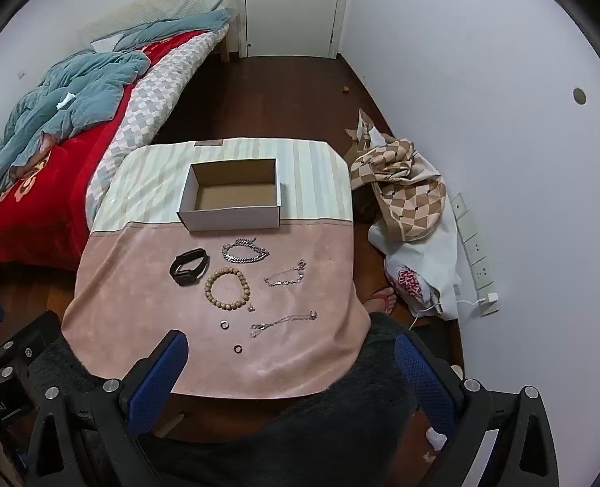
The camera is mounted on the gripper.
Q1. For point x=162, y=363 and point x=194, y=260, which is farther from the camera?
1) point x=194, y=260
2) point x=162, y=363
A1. 1) point x=194, y=260

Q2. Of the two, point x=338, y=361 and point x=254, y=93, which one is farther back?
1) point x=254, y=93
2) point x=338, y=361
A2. 1) point x=254, y=93

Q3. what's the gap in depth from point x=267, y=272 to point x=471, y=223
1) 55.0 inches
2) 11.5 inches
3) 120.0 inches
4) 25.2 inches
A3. 2) 11.5 inches

